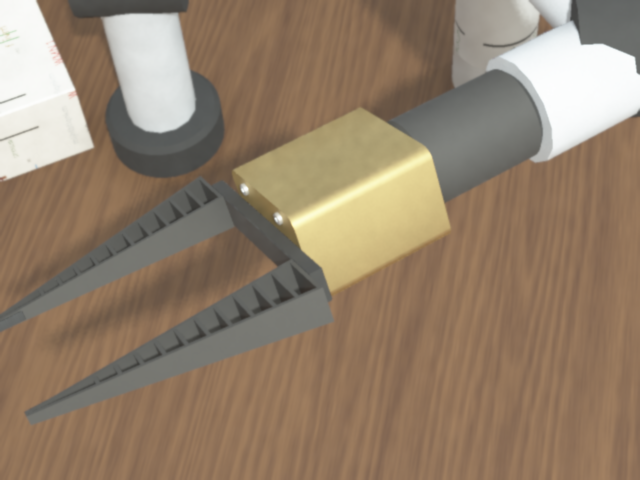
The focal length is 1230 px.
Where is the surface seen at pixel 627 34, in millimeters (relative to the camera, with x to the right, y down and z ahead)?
(129, -86, 519)

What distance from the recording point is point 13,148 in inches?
35.21

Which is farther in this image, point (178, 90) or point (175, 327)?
point (178, 90)

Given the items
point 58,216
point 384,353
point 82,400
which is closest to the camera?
point 82,400

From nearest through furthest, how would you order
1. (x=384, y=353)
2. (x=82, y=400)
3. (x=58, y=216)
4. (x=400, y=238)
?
(x=82, y=400) < (x=400, y=238) < (x=384, y=353) < (x=58, y=216)

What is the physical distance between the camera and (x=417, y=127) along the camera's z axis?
1.651 ft

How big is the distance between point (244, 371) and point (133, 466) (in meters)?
0.095

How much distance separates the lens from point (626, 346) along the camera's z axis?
31.88 inches

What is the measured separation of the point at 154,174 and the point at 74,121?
7.0 centimetres

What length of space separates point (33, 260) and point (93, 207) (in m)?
0.059

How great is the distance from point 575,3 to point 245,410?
37.9 cm

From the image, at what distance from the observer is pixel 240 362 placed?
0.818 metres

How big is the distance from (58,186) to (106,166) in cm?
3.8

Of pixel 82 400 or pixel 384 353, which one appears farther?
pixel 384 353

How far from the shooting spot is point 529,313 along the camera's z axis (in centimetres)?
82.8

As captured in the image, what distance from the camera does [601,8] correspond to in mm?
521

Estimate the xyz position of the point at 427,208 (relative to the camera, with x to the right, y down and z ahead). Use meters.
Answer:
(0.043, -0.013, 0.492)

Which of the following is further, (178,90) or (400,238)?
(178,90)

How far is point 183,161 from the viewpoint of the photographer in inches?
35.18

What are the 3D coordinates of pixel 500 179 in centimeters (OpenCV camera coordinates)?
(13.1, -4.4, 89.2)

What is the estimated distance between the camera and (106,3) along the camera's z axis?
0.773m

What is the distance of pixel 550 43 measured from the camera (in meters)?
0.522

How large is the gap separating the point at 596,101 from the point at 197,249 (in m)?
0.413
